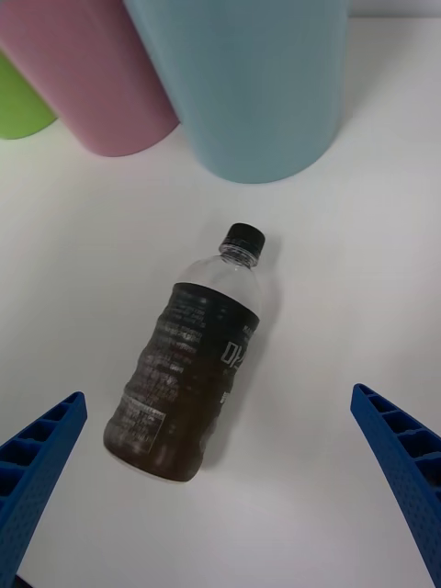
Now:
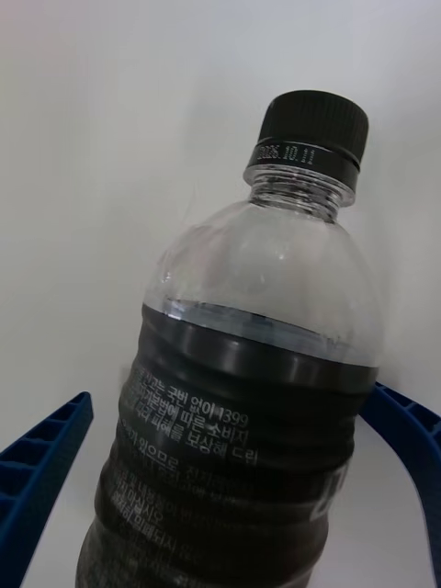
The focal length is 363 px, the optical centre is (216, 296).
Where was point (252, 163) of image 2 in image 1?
[222, 244]
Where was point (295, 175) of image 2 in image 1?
[236, 249]
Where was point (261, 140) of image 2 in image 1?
[226, 236]
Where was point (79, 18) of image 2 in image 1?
[161, 183]
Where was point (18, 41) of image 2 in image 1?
[130, 187]
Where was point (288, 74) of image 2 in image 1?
[248, 218]
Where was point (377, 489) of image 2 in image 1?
[265, 402]
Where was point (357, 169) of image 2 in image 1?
[261, 252]
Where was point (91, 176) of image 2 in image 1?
[152, 248]
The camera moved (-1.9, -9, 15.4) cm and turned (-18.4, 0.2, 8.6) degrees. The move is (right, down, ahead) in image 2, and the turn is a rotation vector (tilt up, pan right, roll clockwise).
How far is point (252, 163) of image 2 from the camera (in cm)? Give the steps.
Same point in image 1: (222, 244)
Lens distortion: small
Without the rotation = (222, 244) rotated by (18.4, -0.2, -8.6) degrees = (203, 115)
Shift in x = 203 - 252 = -49 px
Pixels from centre = 203 - 216 = -13 px
Depth = (focal length × move right - pixels from centre × move ahead) / shift = (363 × (-1.9) - (-13) × 15.4) / (-49) = (-689.7 - (-200.2)) / (-49) = -489.5 / (-49) = 10.0 cm
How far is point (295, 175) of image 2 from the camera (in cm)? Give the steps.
Same point in image 1: (236, 249)
Lens distortion: small
Without the rotation = (236, 249) rotated by (18.4, -0.2, -8.6) degrees = (219, 118)
Shift in x = 219 - 295 = -76 px
Pixels from centre = 219 - 216 = 3 px
Depth = (focal length × move right - pixels from centre × move ahead) / shift = (363 × (-1.9) - 3 × 15.4) / (-76) = (-689.7 - 46.2) / (-76) = -735.9 / (-76) = 9.7 cm
